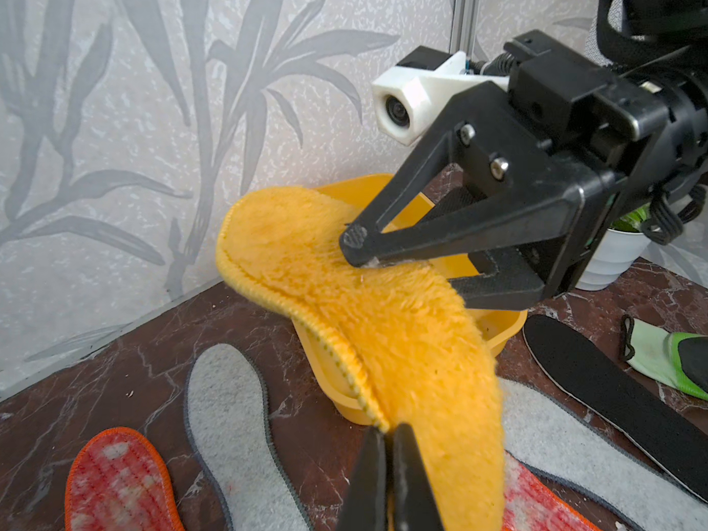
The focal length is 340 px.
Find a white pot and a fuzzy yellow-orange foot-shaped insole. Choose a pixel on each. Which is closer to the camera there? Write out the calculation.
White pot: pixel (623, 246), depth ≈ 42.8 cm
Fuzzy yellow-orange foot-shaped insole: pixel (391, 322), depth ≈ 11.4 cm
Depths: 11.4 < 42.8
Closer to the camera: fuzzy yellow-orange foot-shaped insole
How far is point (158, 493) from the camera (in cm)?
30.7
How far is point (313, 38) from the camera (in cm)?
48.8
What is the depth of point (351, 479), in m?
0.074
